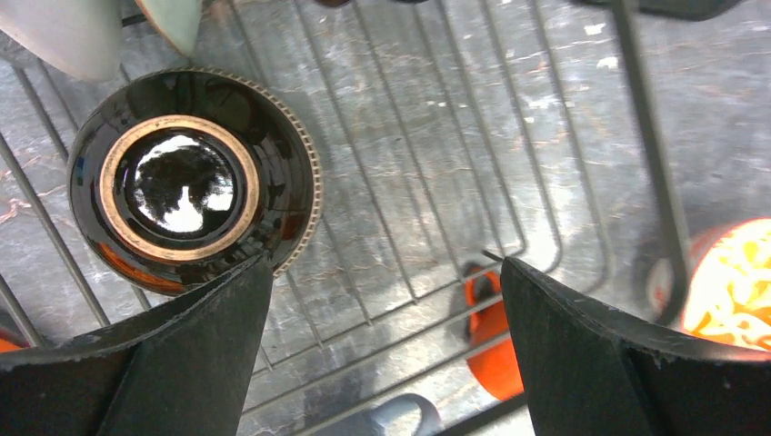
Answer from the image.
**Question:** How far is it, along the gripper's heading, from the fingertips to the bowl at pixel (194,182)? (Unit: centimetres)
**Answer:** Roughly 3.6 cm.

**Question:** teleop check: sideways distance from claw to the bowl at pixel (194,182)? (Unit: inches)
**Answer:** For the bowl at pixel (194,182): 3.2 in to the left.

